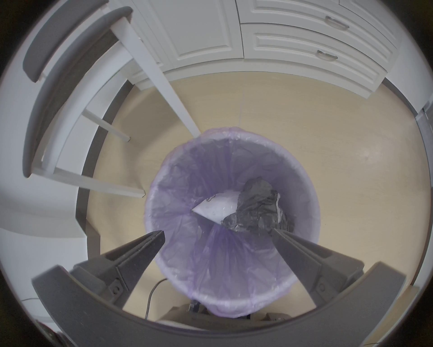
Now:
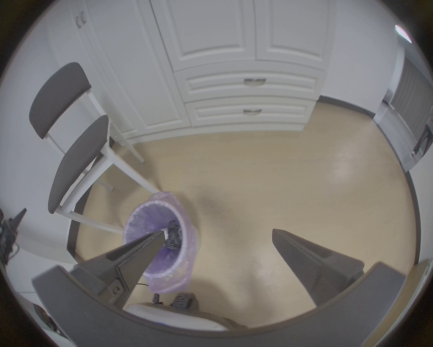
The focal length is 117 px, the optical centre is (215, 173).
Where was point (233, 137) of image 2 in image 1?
[297, 81]
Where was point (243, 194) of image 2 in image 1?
[320, 154]
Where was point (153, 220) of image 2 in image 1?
[202, 177]
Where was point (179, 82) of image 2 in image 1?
out of view
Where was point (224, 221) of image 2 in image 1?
hidden
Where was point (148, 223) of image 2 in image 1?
[195, 183]
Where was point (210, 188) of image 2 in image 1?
[276, 138]
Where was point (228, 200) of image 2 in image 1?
[303, 159]
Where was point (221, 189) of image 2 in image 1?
[293, 142]
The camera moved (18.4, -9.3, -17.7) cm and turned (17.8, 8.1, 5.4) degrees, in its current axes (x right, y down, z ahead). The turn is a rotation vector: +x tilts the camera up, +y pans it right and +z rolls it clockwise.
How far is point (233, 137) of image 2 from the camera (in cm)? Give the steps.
In image 1: (297, 81)
Lens distortion: too large to triangulate
Estimated depth ~ 77.1 cm
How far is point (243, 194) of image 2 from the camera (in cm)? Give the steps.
In image 1: (320, 154)
Lens distortion: too large to triangulate
Estimated depth ~ 56.1 cm
